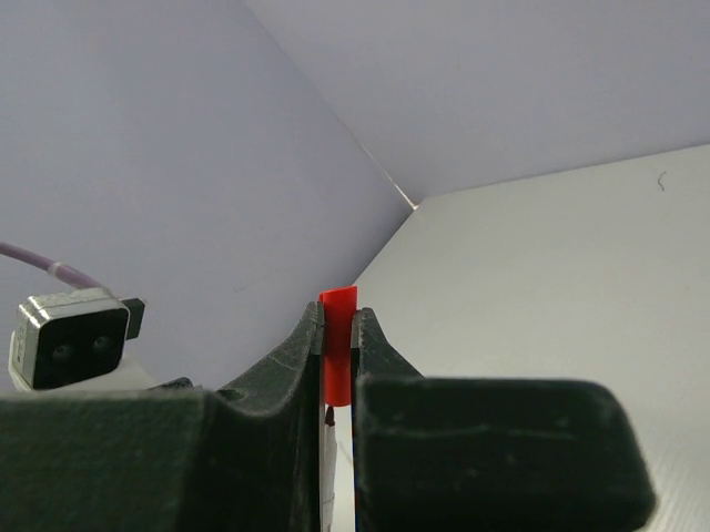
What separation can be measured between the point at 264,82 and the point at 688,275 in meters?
0.72

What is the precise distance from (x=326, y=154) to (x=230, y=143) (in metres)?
0.19

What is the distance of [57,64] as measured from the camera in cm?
64.1

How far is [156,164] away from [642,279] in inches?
27.57

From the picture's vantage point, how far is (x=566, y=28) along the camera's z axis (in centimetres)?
48.5

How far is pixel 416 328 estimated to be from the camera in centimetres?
59.0

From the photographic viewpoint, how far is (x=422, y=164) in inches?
33.18

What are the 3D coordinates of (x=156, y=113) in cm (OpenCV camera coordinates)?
(-34.0, -24.6, 71.3)

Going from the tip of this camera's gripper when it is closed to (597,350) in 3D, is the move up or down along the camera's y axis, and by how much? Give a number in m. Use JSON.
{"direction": "down", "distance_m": 0.061}

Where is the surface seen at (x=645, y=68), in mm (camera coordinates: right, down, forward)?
(304, -210, 466)

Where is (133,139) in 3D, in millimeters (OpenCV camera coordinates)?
(-370, -199, 697)

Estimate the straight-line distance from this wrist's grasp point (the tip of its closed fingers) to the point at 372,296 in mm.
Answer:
598

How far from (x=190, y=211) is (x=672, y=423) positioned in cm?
70.5

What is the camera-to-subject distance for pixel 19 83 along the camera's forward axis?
61.8cm

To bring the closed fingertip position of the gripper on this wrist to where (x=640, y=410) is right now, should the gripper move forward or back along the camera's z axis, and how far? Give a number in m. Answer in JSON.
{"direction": "forward", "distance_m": 0.173}

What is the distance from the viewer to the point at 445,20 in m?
0.57

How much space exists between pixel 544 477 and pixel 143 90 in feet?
2.70

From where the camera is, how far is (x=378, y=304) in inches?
27.98

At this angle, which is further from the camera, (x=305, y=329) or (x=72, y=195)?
(x=72, y=195)

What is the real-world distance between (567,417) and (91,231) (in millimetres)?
774

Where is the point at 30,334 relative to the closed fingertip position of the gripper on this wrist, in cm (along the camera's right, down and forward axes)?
(-15.0, 1.6, 4.9)

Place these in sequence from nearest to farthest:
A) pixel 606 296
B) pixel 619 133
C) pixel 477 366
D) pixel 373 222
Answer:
pixel 606 296, pixel 477 366, pixel 619 133, pixel 373 222

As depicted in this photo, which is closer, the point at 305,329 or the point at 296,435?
the point at 296,435

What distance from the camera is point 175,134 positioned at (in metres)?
0.73

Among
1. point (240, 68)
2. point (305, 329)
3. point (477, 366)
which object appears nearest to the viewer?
point (305, 329)

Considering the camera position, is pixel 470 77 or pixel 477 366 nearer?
pixel 477 366

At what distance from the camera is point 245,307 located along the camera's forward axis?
79.2 cm
